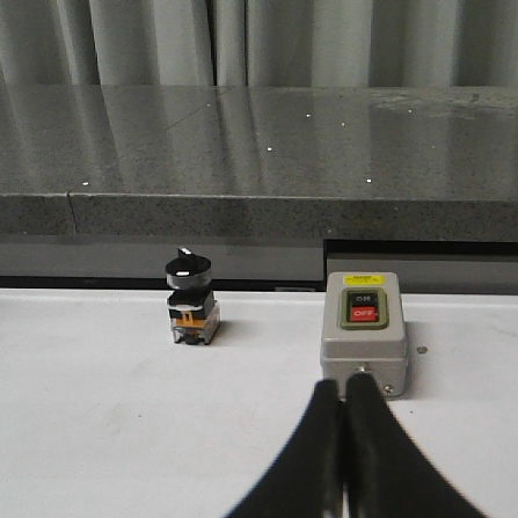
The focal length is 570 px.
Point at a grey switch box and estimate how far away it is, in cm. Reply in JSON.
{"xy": [364, 336], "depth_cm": 37.9}
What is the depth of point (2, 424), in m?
0.380
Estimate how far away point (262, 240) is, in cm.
51.9
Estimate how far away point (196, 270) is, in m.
0.435
